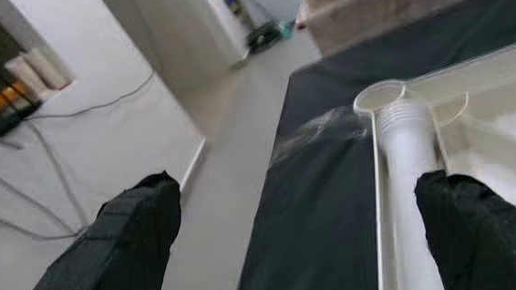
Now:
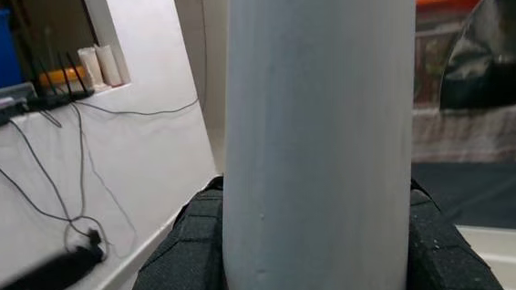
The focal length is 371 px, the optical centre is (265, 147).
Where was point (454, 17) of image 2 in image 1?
out of view
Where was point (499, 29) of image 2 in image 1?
out of view
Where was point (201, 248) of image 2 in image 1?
on the gripper
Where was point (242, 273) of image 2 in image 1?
moved
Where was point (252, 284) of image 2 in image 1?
moved
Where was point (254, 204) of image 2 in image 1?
moved
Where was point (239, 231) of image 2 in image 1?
moved
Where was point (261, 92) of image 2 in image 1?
moved
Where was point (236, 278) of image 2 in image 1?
moved
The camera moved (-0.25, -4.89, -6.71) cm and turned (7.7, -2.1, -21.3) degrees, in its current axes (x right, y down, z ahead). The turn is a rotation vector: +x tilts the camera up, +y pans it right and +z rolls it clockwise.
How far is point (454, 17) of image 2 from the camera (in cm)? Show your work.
In image 1: out of view, so can't triangulate
Depth ~ 85.3 cm
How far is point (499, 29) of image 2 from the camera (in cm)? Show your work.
In image 1: out of view, so can't triangulate
Depth ~ 84.0 cm
